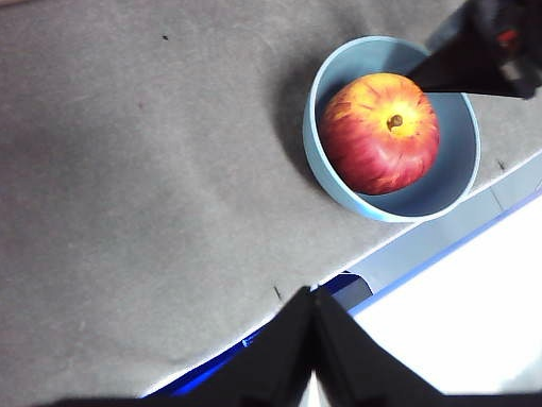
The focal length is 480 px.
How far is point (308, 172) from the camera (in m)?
0.325
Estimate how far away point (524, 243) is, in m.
0.387
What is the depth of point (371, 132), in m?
0.277
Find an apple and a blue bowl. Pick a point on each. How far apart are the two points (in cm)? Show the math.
Apple: pixel (378, 128), depth: about 27.7 cm
Blue bowl: pixel (429, 197), depth: about 31.3 cm
Offset in the image plane: about 5.5 cm
Depth offset = 31.3 - 27.7 = 3.6 cm
Distance = sqrt(offset in the image plane^2 + depth offset^2) = sqrt(5.5^2 + 3.6^2) = 6.6 cm
